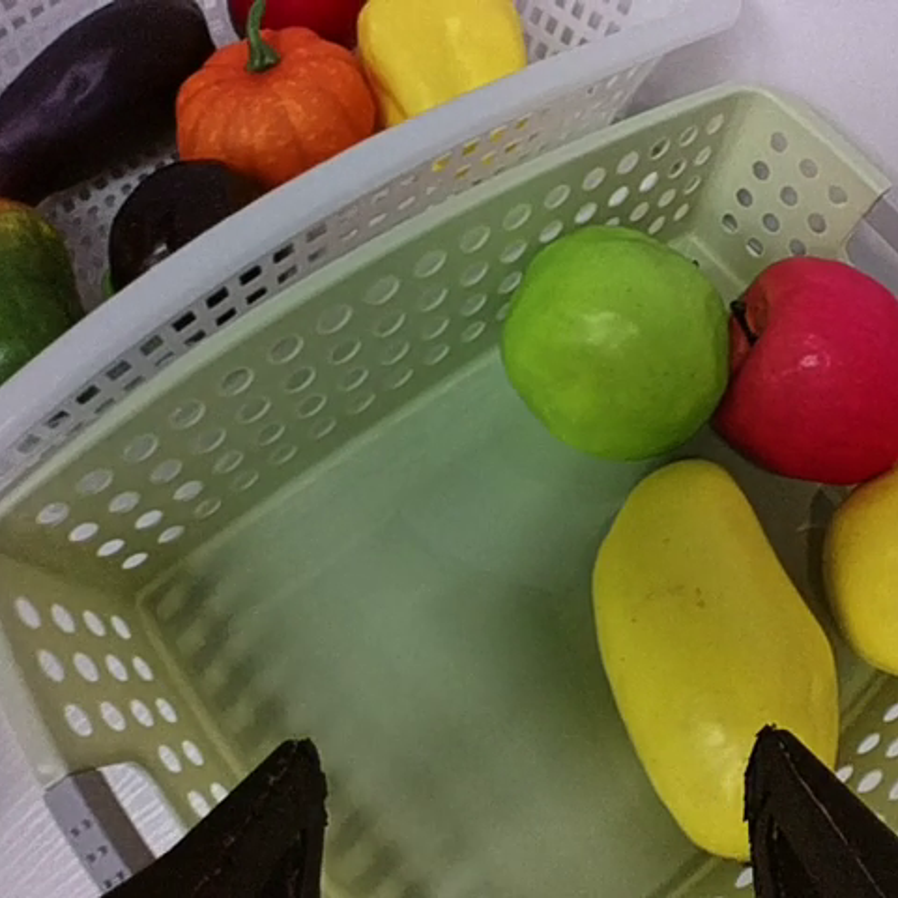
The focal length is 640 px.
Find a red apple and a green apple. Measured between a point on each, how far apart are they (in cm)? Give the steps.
Red apple: pixel (824, 371), depth ≈ 17.8 cm
Green apple: pixel (614, 341), depth ≈ 17.5 cm
Gap in the image plane ≈ 6.4 cm
Depth gap = 17.8 - 17.5 = 0.3 cm
Straight-line distance = sqrt(gap in the image plane^2 + depth gap^2) = sqrt(6.4^2 + 0.3^2) = 6.4 cm
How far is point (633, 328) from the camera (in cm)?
17.4
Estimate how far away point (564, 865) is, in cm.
17.3
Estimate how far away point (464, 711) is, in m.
0.188
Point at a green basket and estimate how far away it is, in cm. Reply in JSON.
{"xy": [176, 616], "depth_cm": 18.6}
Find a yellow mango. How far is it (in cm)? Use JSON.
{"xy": [711, 646], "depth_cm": 15.7}
